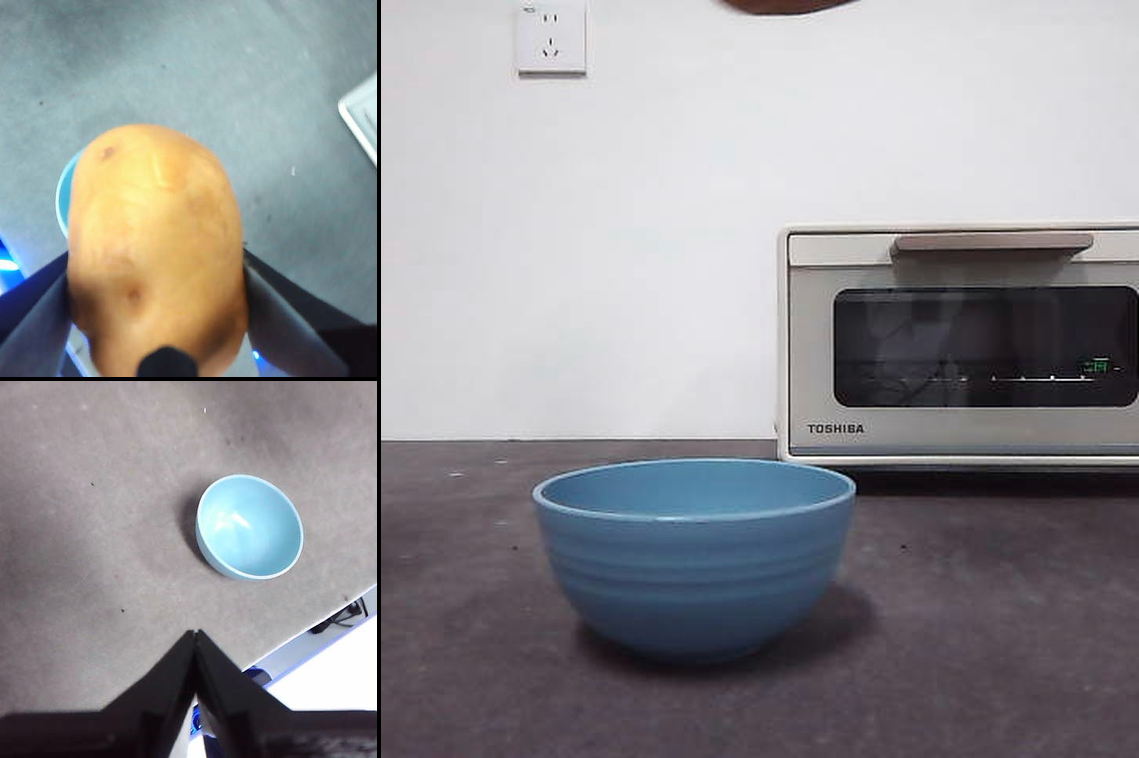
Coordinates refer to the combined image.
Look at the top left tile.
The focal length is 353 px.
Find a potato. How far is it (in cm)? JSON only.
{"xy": [157, 235], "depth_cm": 9.2}
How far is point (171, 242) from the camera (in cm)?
9.2
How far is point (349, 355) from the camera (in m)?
0.074
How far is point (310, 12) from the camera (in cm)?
43.9
